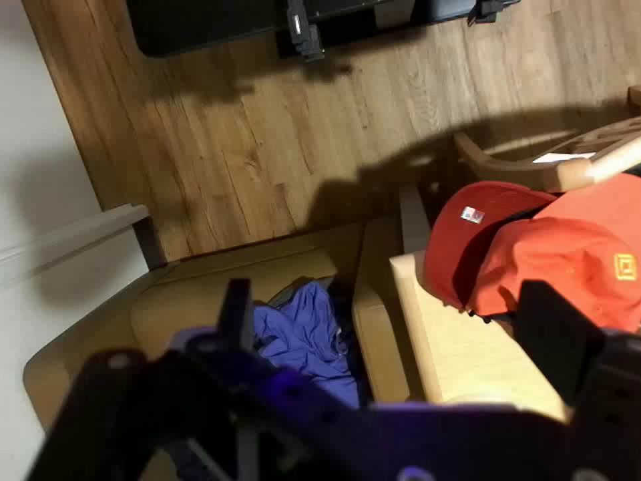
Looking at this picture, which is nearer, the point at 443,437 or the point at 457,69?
the point at 443,437

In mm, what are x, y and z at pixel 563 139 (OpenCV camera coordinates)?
(643, -269, 1345)

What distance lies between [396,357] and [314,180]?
2.527 ft

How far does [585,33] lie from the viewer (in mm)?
1283

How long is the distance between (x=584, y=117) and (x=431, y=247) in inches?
36.68

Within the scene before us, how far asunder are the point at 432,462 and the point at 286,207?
4.665ft

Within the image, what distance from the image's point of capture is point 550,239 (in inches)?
22.27

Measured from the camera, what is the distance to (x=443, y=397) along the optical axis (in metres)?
0.725

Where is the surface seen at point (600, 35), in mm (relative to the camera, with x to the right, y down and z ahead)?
(702, -517, 1280)

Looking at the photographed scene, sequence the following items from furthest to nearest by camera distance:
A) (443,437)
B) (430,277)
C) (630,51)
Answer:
(630,51) > (430,277) > (443,437)

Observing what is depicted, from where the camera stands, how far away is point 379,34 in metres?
1.329

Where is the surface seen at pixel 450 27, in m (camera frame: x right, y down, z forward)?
(0.339, -0.559, 1.312)

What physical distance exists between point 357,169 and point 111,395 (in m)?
1.366

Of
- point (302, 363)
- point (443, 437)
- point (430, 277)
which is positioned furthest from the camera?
point (302, 363)

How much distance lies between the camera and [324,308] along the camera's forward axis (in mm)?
960

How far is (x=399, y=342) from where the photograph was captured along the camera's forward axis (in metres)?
0.782

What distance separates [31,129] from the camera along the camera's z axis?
130.5cm

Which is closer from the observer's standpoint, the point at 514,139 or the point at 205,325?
the point at 205,325

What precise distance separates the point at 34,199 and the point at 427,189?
1.068m

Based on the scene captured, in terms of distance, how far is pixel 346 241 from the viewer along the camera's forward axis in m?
1.149

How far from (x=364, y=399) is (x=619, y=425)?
0.861 meters

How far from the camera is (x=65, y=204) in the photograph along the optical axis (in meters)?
1.365

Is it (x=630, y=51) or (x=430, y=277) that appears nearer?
(x=430, y=277)
